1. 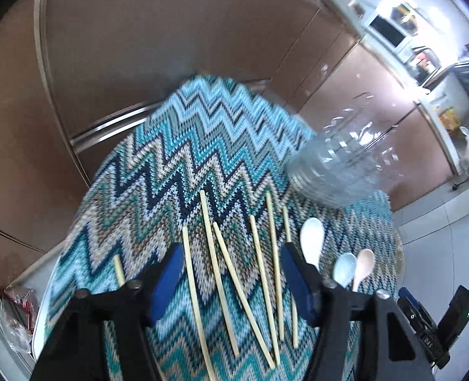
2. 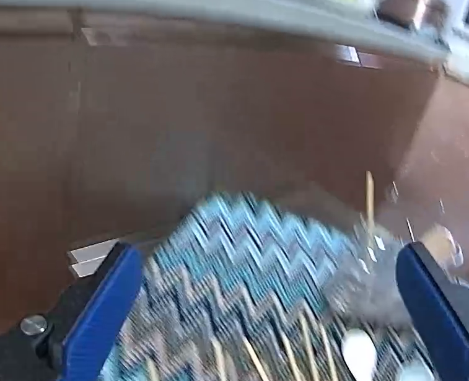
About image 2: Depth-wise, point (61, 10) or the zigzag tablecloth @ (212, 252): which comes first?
point (61, 10)
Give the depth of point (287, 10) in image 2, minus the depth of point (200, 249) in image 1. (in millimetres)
301 mm
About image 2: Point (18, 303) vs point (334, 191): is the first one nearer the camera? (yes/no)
yes
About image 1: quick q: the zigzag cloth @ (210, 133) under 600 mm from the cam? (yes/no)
yes
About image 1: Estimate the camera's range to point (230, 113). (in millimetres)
312 mm
